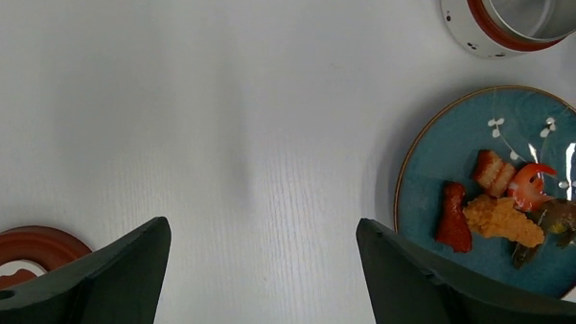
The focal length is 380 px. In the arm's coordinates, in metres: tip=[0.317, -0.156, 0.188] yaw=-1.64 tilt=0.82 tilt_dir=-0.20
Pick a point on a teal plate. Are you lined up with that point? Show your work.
Teal plate: pixel (521, 123)
Going straight down, the gripper lands at: (239, 192)
Gap right in the picture ~ 0.256 m
Gap up in the picture ~ 0.066 m
Picture right, in the arm's axes = (cos(yaw), sin(yaw)) = (cos(-1.64), sin(-1.64)) = (-0.069, -0.998)
Picture up, in the arm's axes = (-sin(yaw), cos(yaw)) = (0.998, -0.069)
Move = gap right * picture right + gap up * picture up = 0.256 * (-0.069, -0.998) + 0.066 * (0.998, -0.069) = (0.048, -0.260) m
Goal = tip + move = (0.317, -0.156) + (0.048, -0.260) = (0.365, -0.416) m
Length of the move = sqrt(0.048**2 + (-0.260)**2) = 0.264 m
Lined up (within 0.02 m)? 0.264 >= 0.02, so no
